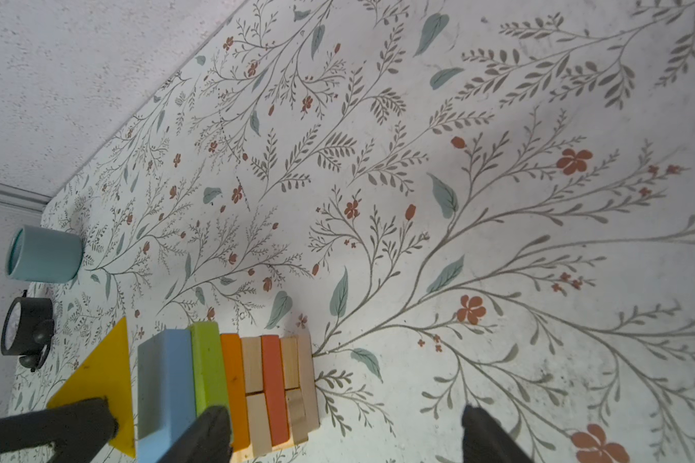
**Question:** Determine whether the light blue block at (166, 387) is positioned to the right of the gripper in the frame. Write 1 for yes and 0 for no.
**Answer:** 0

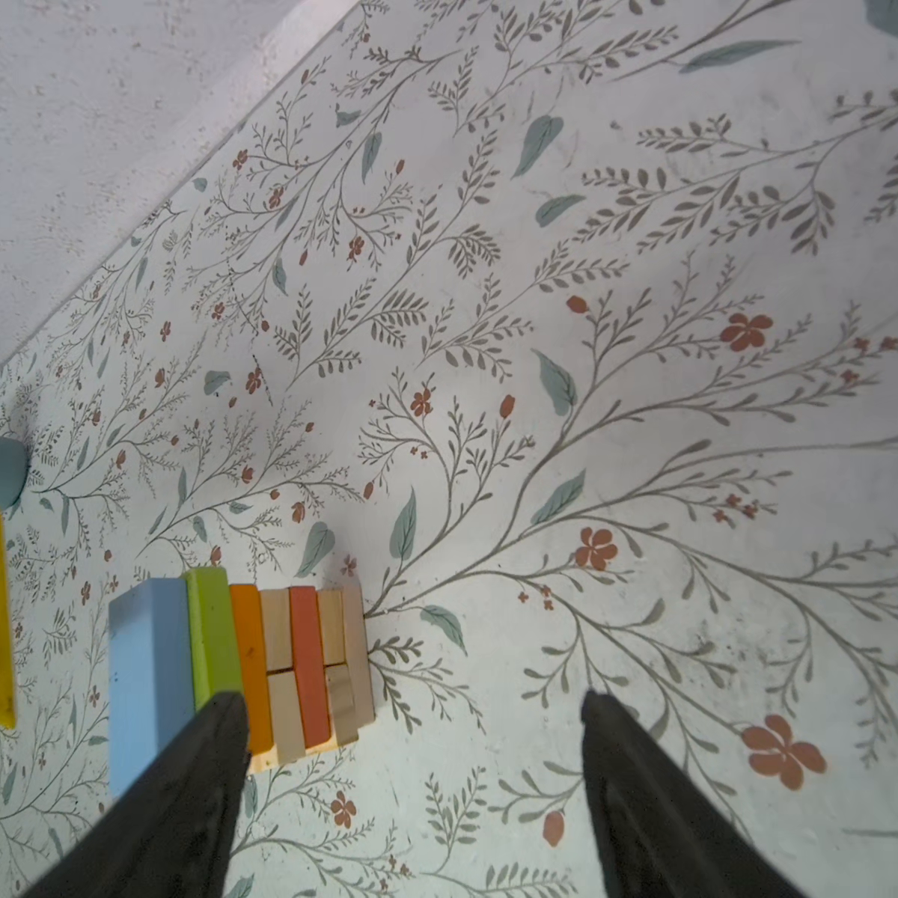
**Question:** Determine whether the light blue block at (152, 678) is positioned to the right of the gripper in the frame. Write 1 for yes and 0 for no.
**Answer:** 0

